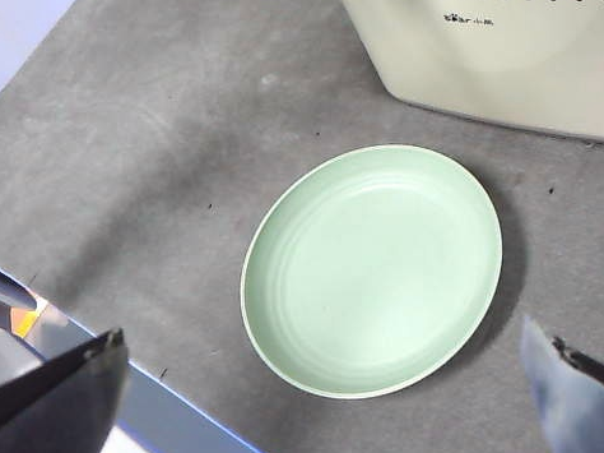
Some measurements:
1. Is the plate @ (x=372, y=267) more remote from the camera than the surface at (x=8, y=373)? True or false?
false
